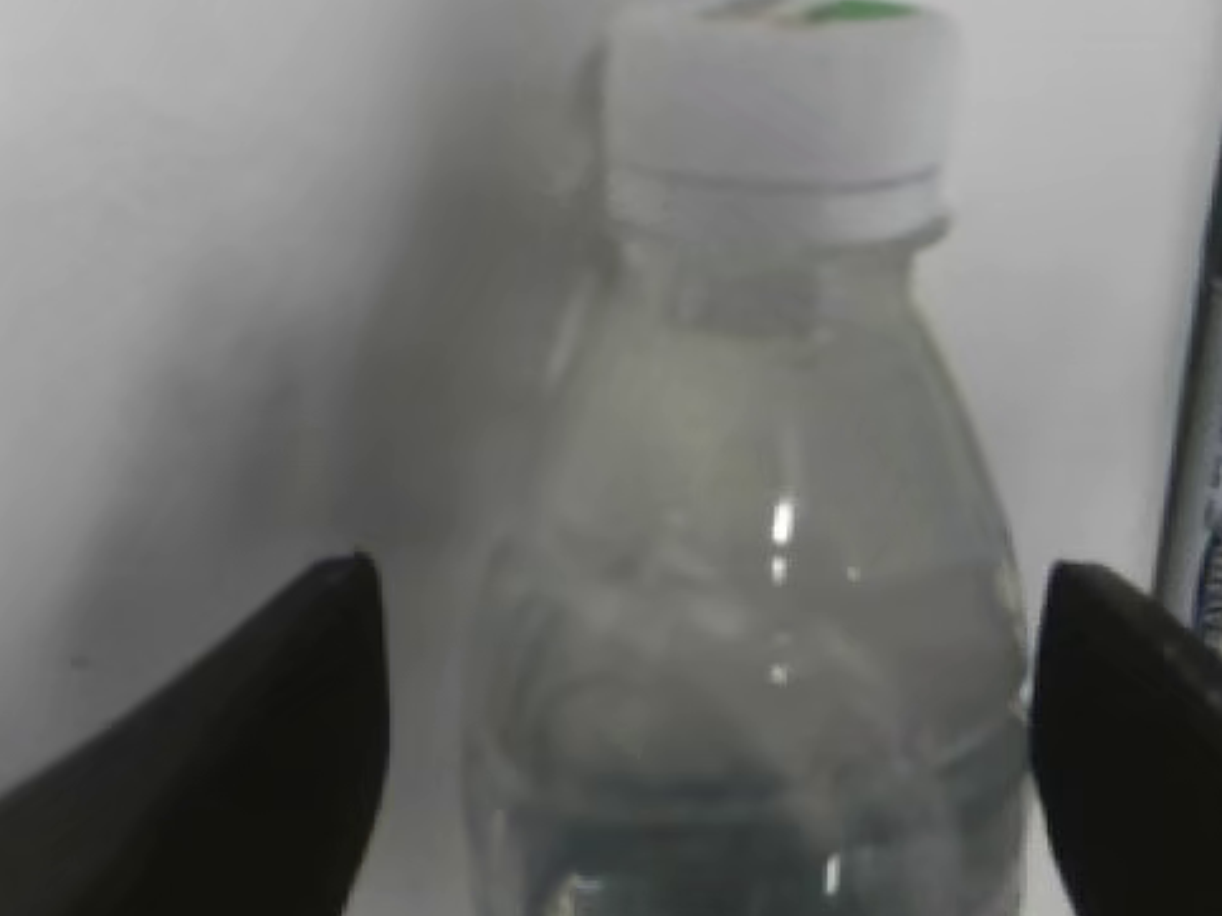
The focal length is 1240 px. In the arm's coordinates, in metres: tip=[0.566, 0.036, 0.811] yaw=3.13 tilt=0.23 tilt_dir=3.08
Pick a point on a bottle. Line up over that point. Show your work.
Bottle: at (747, 661)
Where the gripper would land: (636, 481)
Gap right in the image ≈ 0.011 m
Gap up in the image ≈ -0.021 m
Image right, in the arm's axes = (cos(yaw), sin(yaw)) = (cos(3.13), sin(3.13)) = (-1.000, 0.012)
Image up, in the arm's axes = (-sin(yaw), cos(yaw)) = (-0.012, -1.000)
Move = gap right · image right + gap up · image up = 0.011 · (-1.000, 0.012) + (-0.021) · (-0.012, -1.000) = (-0.011, 0.021) m
Goal = tip + move = (0.566, 0.036) + (-0.011, 0.021) = (0.555, 0.057) m
Distance to move = √((-0.011)² + 0.021²) = 0.024 m
Lined up before the move (within 0.02 m)? 0.024 ≥ 0.02, so no
